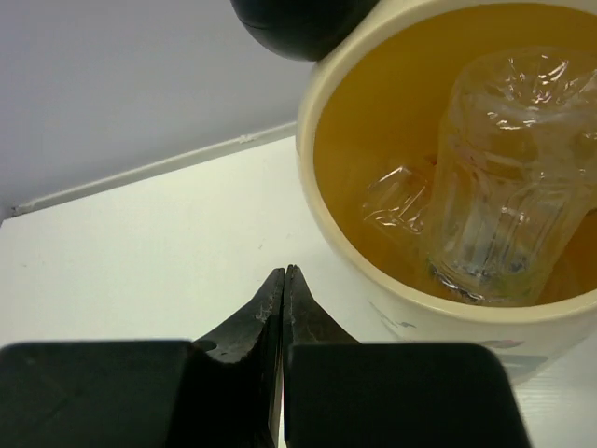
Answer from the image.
### Is the camera more than 14 inches away from the surface at (x=164, y=128)? Return a boolean.
true

### How far does the camera sit from the surface at (x=301, y=42)? A rough figure will do.
The surface at (x=301, y=42) lies at roughly 6 inches from the camera.

### How far off is the surface at (x=312, y=264) from whoever took this picture? A rough figure will do.
The camera sees the surface at (x=312, y=264) at a depth of 20 inches.

### What's the z-distance of the surface at (x=212, y=273) from the camera? A rough figure will do.
Relative to the camera, the surface at (x=212, y=273) sits at a depth of 22 inches.

